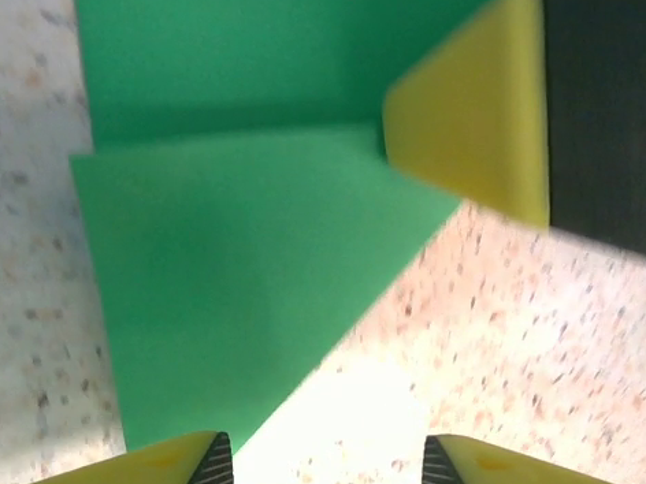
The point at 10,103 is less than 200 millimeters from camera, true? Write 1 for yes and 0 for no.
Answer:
1
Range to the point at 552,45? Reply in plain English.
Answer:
Looking through the camera, the point at 552,45 is about 73 millimeters away.
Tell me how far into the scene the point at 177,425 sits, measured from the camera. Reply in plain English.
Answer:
The estimated depth of the point at 177,425 from the camera is 120 millimeters.
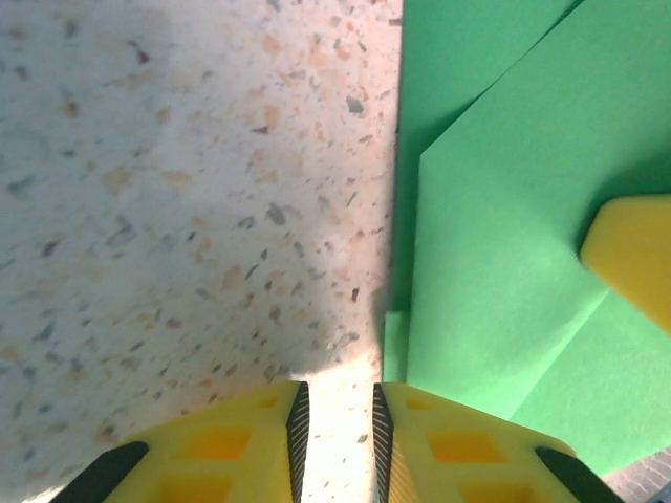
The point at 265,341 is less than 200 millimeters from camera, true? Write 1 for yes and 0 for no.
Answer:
1
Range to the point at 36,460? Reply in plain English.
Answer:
Looking through the camera, the point at 36,460 is about 71 millimeters away.
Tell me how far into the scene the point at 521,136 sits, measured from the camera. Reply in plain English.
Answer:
The estimated depth of the point at 521,136 from the camera is 88 millimeters.
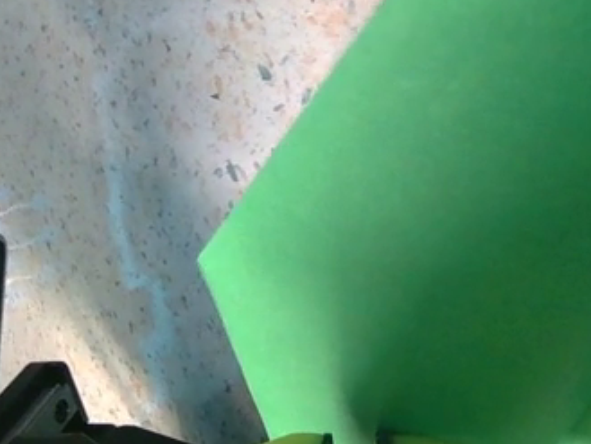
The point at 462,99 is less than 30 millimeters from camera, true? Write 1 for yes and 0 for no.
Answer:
0
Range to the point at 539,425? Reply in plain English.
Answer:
Looking through the camera, the point at 539,425 is about 83 millimeters away.
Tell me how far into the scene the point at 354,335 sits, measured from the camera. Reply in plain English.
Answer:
The estimated depth of the point at 354,335 from the camera is 95 millimeters.
